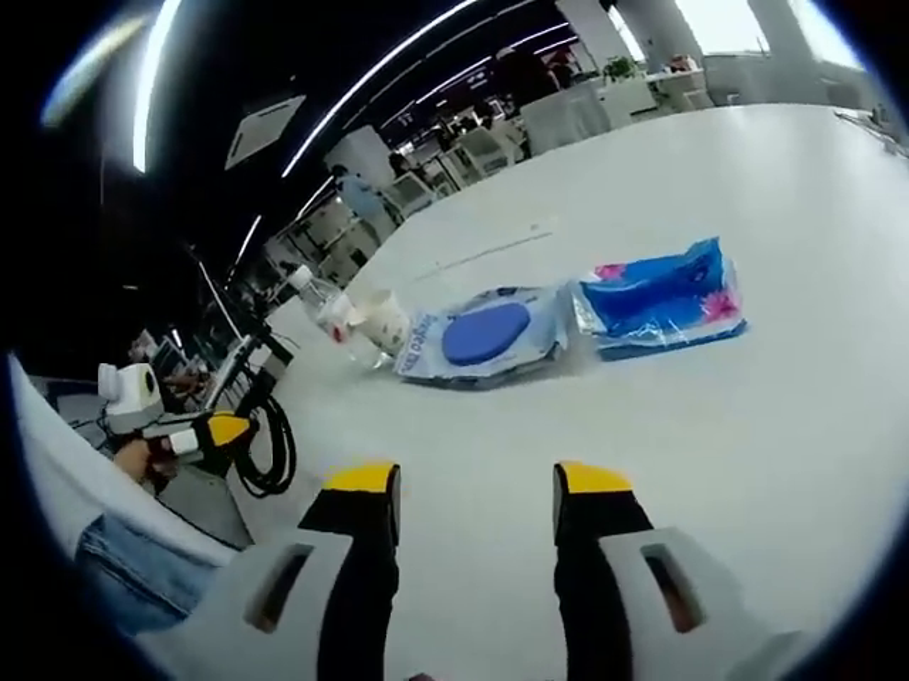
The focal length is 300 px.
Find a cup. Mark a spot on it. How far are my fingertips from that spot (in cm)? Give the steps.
Where the fingertips would meet: pixel (494, 453), depth ≈ 12.8 cm
Cup: pixel (379, 318), depth ≈ 34.2 cm
Ahead = object depth - fingertip depth = 34.2 - 12.8 = 21.4 cm
Right of the fingertips ≈ -11.6 cm
Down from the fingertips ≈ -7.1 cm
Total distance = √(ahead² + right² + down²) = √(21.4² + (-11.6)² + (-7.1)²) = 25.4 cm
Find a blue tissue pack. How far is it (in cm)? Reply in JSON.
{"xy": [663, 304], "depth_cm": 20.5}
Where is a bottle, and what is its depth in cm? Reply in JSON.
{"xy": [330, 308], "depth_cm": 36.1}
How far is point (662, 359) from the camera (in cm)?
18.7
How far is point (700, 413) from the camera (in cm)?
14.2
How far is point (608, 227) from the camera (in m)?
0.34
